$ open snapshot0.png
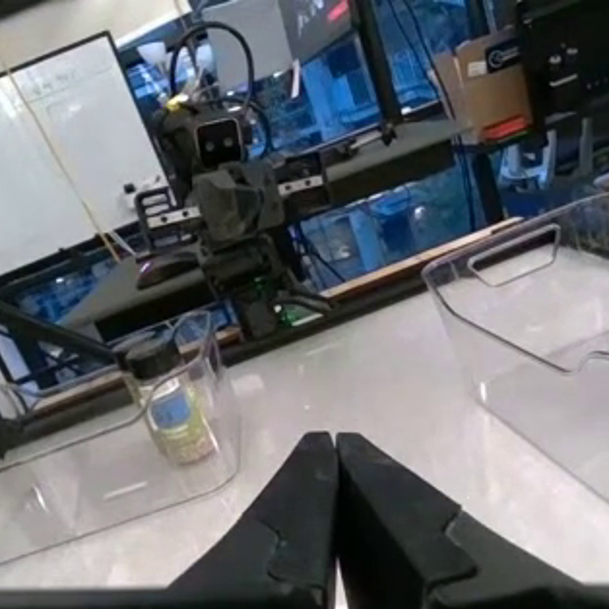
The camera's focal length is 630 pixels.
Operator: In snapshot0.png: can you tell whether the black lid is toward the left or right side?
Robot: left
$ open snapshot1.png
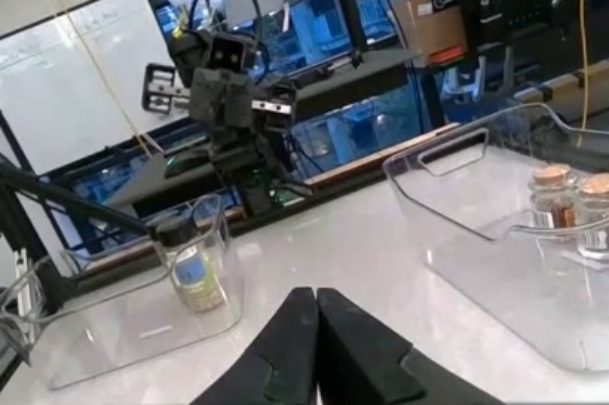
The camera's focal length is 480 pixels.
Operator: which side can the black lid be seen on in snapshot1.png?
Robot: left
